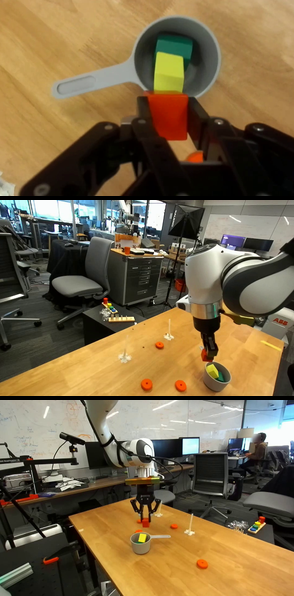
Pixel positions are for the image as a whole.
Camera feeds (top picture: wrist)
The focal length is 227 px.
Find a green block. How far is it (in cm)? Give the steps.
Position in the image: (174, 46)
Opposite edges: (156, 46), (192, 53)
Span in the image = sqrt((192 - 156)^2 + (53 - 46)^2) = 37 px
Physical span: about 3.8 cm
Distance = focal length * physical span / span in the image = 227 * 3.8 / 37 = 23.3 cm
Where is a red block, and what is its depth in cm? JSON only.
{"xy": [169, 117], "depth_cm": 16.0}
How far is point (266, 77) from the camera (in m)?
0.274
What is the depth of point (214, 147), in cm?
11.0
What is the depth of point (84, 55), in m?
0.284
